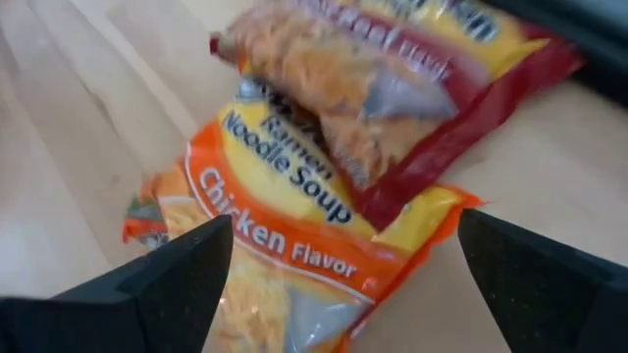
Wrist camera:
What lateral offset separates the packet @ 319,268 from the gripper's fingertips, in cm? The left-right offset of the packet @ 319,268 with respect to the end effector is 0.9 centimeters to the left.
How far above or below the gripper's pointing line does the packet @ 319,268 sit in the in-hand camera, in cm? The TCP, moving up or down in the tool frame to center on the packet @ 319,268, needs to go 1.5 centimeters down.
